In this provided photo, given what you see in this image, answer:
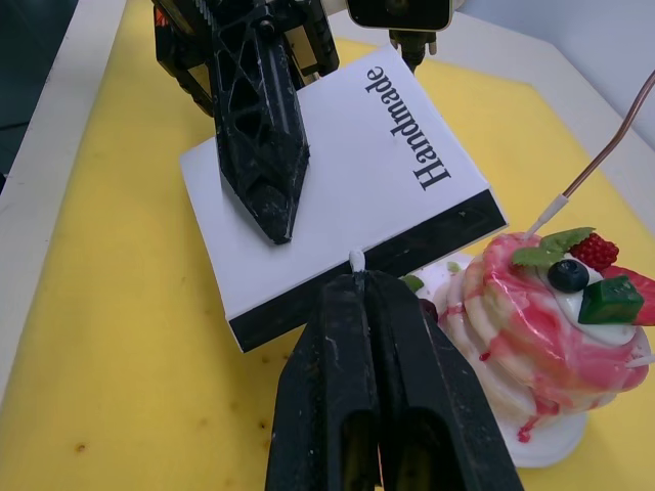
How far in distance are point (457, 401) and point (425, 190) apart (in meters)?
0.069

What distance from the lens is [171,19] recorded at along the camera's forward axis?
133 mm

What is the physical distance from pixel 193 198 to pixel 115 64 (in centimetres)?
21.1

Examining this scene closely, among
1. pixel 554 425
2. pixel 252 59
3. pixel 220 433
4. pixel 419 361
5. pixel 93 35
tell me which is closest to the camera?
pixel 419 361

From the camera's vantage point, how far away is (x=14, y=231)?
0.186 meters

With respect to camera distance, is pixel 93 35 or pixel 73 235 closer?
pixel 73 235

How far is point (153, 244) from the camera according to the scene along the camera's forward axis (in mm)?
206

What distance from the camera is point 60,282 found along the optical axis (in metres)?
0.179

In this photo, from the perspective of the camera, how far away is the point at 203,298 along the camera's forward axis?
0.651 feet

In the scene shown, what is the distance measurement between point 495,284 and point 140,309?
0.546 ft

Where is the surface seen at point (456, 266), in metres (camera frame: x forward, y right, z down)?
(0.253, 0.082, 0.015)

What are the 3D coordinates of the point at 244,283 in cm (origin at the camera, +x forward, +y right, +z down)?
(12.0, -2.5, 1.2)

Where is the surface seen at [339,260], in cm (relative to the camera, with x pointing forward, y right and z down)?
(11.4, 0.3, 0.5)

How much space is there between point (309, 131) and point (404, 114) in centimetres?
3.1

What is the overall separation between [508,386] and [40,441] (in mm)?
198

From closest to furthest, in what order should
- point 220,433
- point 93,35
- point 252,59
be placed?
point 252,59 < point 220,433 < point 93,35

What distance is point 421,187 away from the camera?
0.116 metres

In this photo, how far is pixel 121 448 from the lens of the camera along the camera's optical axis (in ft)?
0.497

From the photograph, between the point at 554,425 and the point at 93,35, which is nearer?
the point at 554,425

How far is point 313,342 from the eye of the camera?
72mm

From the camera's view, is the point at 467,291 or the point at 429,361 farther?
the point at 467,291

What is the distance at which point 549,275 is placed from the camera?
17.8 centimetres

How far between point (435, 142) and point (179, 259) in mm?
143
